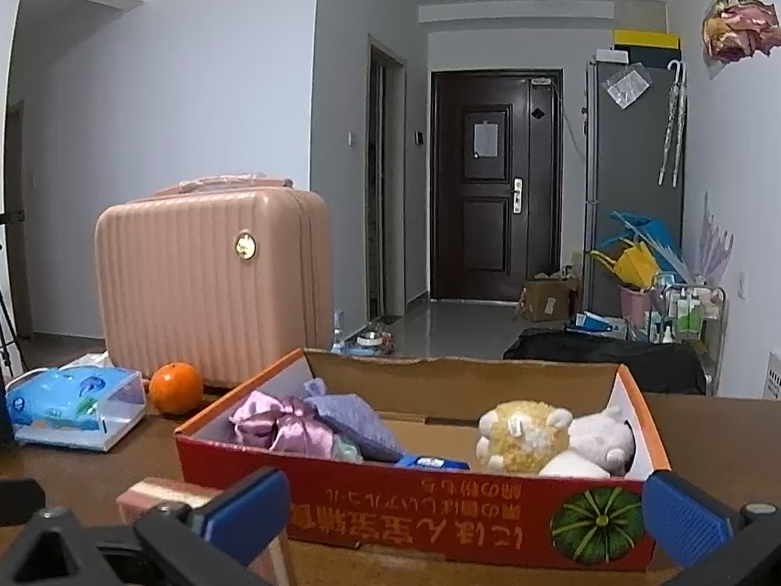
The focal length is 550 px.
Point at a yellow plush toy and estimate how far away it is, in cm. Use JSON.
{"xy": [525, 436], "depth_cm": 33.5}
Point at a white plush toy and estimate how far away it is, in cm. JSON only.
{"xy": [602, 439], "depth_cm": 38.7}
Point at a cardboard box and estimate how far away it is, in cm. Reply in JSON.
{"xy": [460, 515], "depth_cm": 31.4}
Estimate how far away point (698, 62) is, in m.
2.23
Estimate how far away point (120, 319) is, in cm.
59.4
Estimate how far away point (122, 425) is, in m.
0.47
